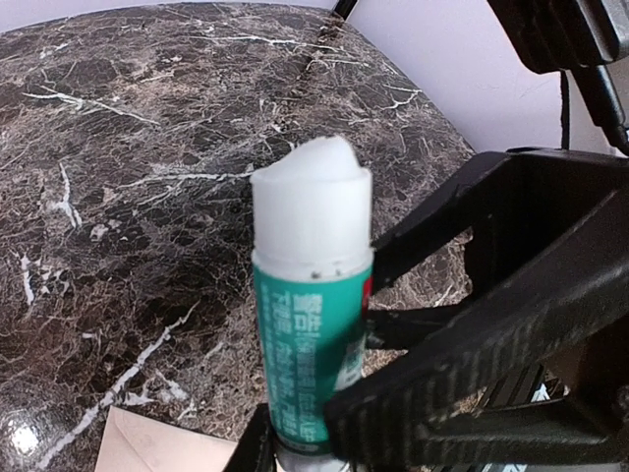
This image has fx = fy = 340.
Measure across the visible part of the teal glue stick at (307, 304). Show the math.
Actual span ≈ 2.0 cm
Opposite edges: (258, 306), (366, 303)
Span in pixels = √((366 − 258)² + (306 − 303)²) = 108 px
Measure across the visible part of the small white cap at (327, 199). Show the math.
Actual span ≈ 2.0 cm
Opposite edges: (253, 205), (371, 197)
Span in pixels = √((371 − 253)² + (205 − 197)²) = 118 px
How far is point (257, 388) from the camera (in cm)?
22.8
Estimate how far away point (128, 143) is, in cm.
28.0
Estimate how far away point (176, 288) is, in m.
0.239
